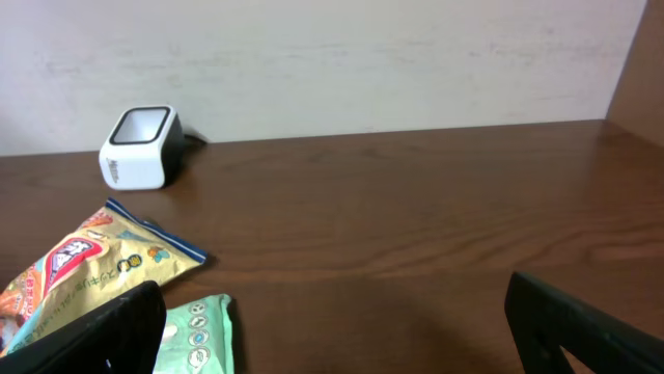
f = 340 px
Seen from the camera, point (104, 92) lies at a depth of 56 centimeters.
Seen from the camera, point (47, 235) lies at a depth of 40 centimeters.
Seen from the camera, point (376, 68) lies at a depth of 55 centimeters.
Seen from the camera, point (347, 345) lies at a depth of 26 centimeters.
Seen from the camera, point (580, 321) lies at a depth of 7 centimeters.
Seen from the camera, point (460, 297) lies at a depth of 29 centimeters.
